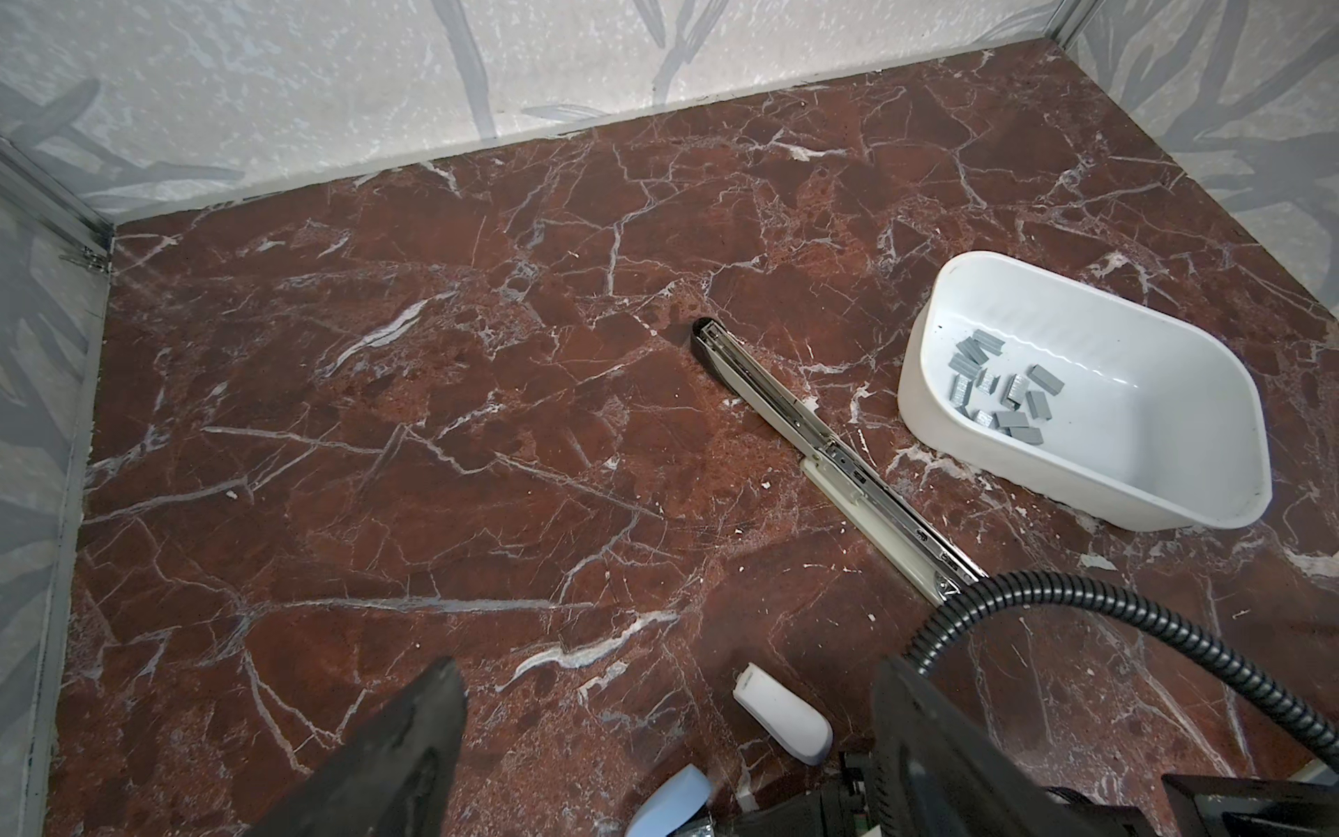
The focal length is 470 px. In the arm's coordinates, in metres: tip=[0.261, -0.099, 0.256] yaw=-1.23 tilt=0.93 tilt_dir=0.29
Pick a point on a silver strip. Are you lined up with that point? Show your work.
Silver strip: pixel (718, 350)
Where the gripper would land if lowered vertically: (639, 673)
Offset right in the image ≈ 0.060 m
Offset up in the image ≈ 0.223 m
Image right, in the arm's axes = (cos(yaw), sin(yaw)) = (cos(-1.23), sin(-1.23)) = (0.334, -0.942)
Image up, in the arm's axes = (-sin(yaw), cos(yaw)) = (0.942, 0.334)
Move = offset right · image right + offset up · image up = 0.060 · (0.334, -0.942) + 0.223 · (0.942, 0.334) = (0.230, 0.018) m
Target = tip + move = (0.261, -0.099) + (0.230, 0.018) = (0.491, -0.081) m
Length of the move = √(0.230² + 0.018²) = 0.231 m
Lined up (within 0.02 m)? 0.231 ≥ 0.02, so no
